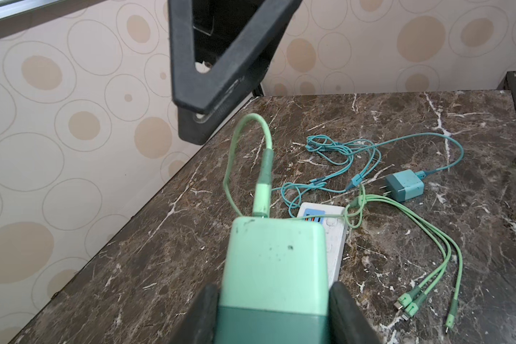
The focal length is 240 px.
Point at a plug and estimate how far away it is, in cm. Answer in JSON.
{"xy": [403, 183], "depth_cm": 39.2}
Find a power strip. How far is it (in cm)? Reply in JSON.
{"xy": [333, 223], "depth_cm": 37.1}
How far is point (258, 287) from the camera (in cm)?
8.8
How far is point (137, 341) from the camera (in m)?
0.36
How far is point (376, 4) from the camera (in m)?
0.61
